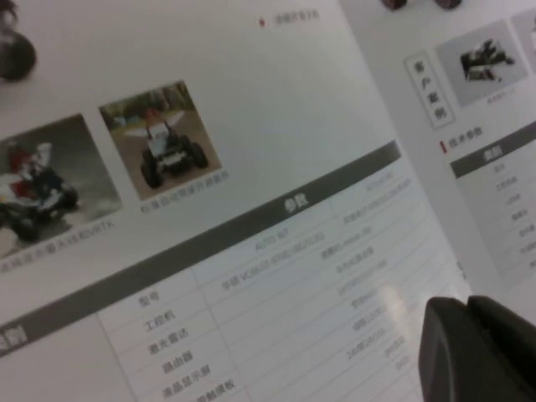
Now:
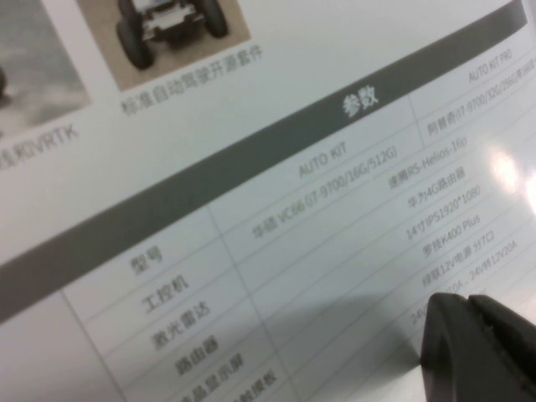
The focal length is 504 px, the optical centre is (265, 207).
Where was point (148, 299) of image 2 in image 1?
[148, 323]
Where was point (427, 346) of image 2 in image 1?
on the gripper
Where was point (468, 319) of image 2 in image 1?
on the gripper
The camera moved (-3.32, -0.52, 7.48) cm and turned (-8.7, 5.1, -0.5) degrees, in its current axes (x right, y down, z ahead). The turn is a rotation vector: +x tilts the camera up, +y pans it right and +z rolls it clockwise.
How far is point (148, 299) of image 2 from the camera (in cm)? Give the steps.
Same point in image 1: (148, 323)
Lens distortion: small
Corrected for the turn = (148, 323) rotated by (8.7, -5.1, 0.5) degrees = (102, 245)
Parallax in y = 245 - 299 = -54 px
Pixels from centre = 245 - 207 = 38 px
Depth = (focal length * move down - pixels from centre * move ahead) / parallax = (504 * (-0.52) - 38 * 7.48) / (-54) = (-262.08 - 284.24) / (-54) = -546.32 / (-54) = 10.1 cm
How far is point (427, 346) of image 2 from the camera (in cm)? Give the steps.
Same point in image 1: it moves with the camera, so can't triangulate
Depth ≈ 11.1 cm
